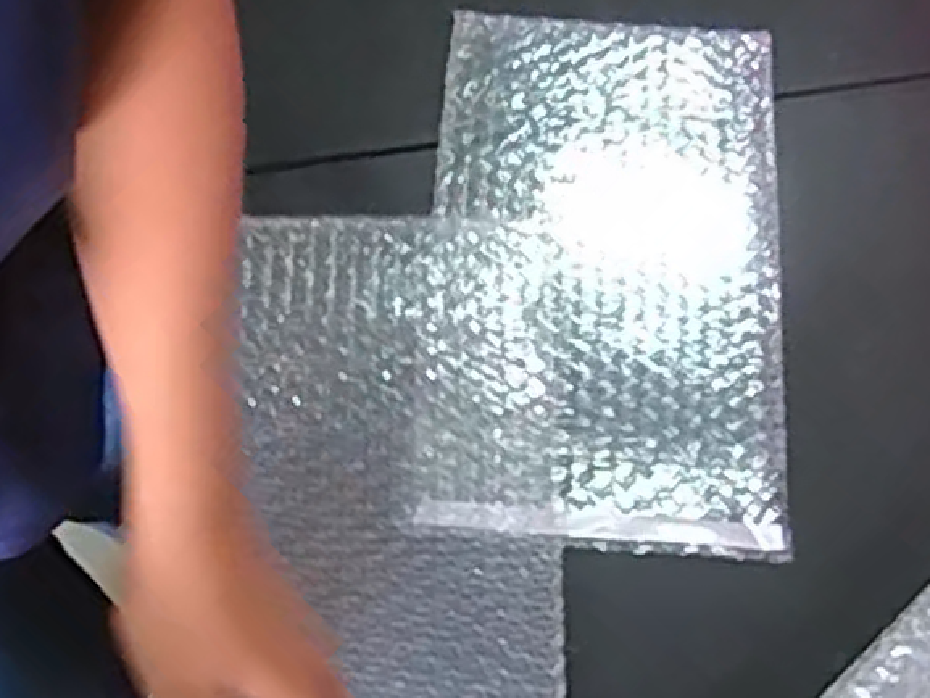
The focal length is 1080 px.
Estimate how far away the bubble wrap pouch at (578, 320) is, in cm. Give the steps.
Opposite edges: (605, 24), (605, 551)
Actual size ~ 27.9 cm
Apparent size = 551 - 24 = 527 px
Distance = focal length * actual size / apparent size = 1080 * 27.9 / 527 = 57.2 cm
